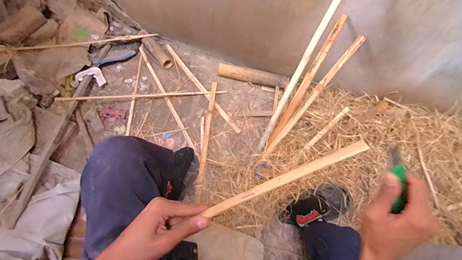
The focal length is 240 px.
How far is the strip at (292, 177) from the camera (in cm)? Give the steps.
Endpoints: (201, 215), (366, 143)
Real size ≈ 25.2 cm
Apparent size = √((366 − 201)² + (215 − 143)²) = 180 px
Depth = focal length × real size / apparent size = 240 × 25.2 / 180 = 33.6 cm
